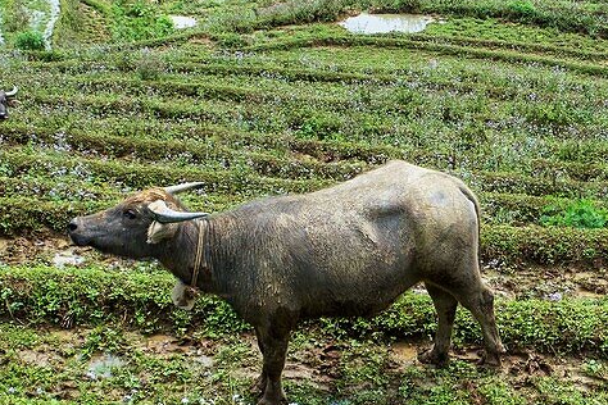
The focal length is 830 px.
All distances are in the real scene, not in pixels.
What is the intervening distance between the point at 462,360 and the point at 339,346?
1160 millimetres

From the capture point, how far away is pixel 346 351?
25.3 feet

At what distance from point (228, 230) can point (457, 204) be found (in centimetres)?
185

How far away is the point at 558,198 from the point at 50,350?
704 centimetres

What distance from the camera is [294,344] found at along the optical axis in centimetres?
788

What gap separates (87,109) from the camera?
15594 mm

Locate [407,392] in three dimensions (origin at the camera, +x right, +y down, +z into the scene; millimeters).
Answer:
(887, 1612, 7002)

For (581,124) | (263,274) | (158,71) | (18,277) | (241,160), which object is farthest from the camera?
(158,71)

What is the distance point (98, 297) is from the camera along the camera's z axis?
8.33 meters

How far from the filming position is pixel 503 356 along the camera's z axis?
7.50 m

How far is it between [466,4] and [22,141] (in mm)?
15758

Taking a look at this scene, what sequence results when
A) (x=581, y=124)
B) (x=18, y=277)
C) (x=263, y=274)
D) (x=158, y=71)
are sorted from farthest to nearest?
1. (x=158, y=71)
2. (x=581, y=124)
3. (x=18, y=277)
4. (x=263, y=274)

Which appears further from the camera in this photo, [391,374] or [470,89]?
[470,89]

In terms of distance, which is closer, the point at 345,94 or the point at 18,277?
the point at 18,277

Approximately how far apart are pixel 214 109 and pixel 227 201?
5127 mm

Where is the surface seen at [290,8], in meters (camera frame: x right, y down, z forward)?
(-0.37, -6.03, 25.61)

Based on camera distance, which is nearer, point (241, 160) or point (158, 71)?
point (241, 160)

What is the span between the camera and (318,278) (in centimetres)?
650

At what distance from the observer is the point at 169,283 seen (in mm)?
8351

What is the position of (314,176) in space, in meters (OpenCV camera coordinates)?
(0.18, -0.39, 12.26)

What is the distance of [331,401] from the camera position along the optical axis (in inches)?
274

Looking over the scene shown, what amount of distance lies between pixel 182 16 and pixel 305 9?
8957 mm

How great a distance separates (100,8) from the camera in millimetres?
32141
